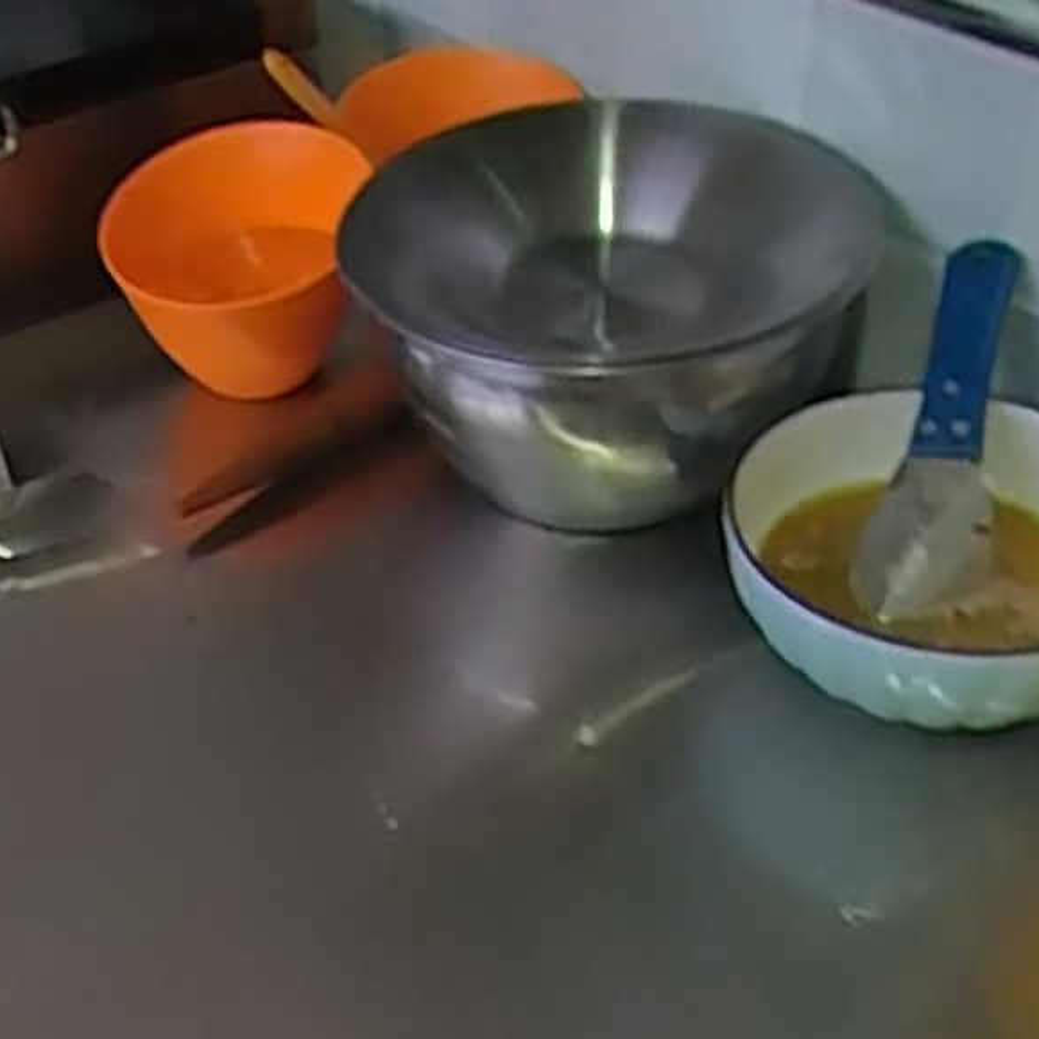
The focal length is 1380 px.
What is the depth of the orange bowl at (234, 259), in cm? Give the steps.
Endpoints: (238, 122), (236, 400)
True span ≈ 17.3 cm
Span in pixels = √((238 − 236)² + (400 − 122)²) = 278 px
Depth = focal length × true span / span in pixels = 1380 × 17.3 / 278 = 85.9 cm
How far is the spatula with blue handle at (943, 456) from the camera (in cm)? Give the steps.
Endpoints: (1008, 244), (887, 623)
True span ≈ 18.3 cm
Span in pixels = √((1008 − 887)² + (623 − 244)²) = 398 px
Depth = focal length × true span / span in pixels = 1380 × 18.3 / 398 = 63.5 cm
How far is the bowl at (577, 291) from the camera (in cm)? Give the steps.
Endpoints: (337, 257), (882, 257)
True span ≈ 29.6 cm
Span in pixels = 882 − 337 = 545 px
Depth = focal length × true span / span in pixels = 1380 × 29.6 / 545 = 75.0 cm
